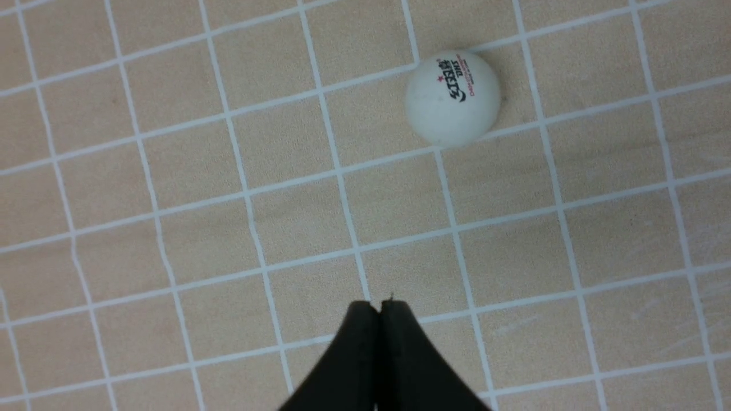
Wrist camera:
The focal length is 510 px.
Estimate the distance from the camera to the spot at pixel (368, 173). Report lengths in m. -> 0.24
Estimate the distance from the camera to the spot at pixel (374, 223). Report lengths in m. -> 0.24
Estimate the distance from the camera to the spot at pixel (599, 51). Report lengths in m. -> 0.23
